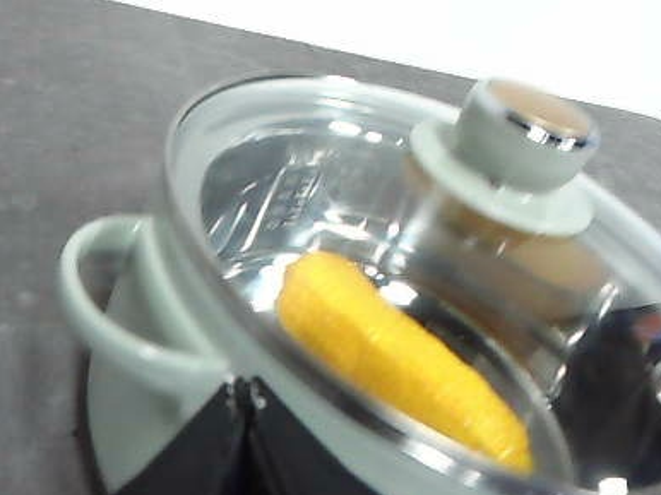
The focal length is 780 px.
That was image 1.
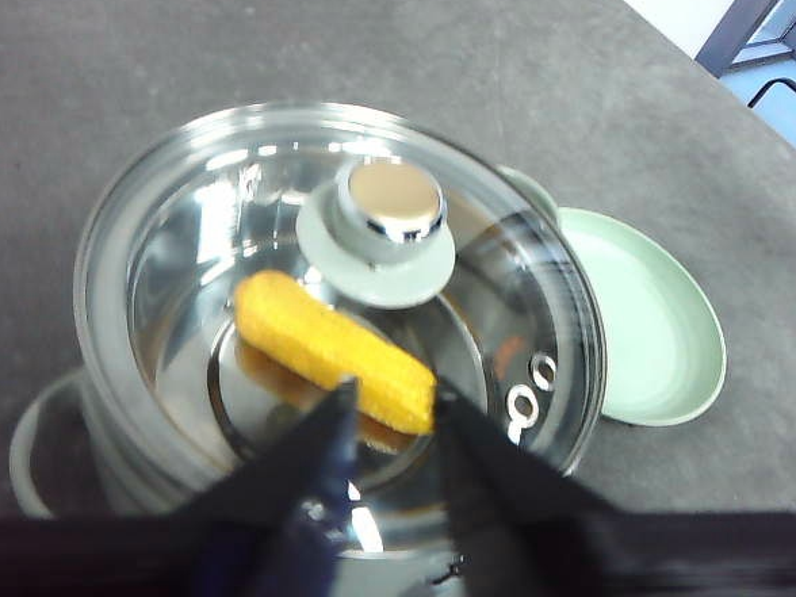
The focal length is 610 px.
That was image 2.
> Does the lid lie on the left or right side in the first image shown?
right
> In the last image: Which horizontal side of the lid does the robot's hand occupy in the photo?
right
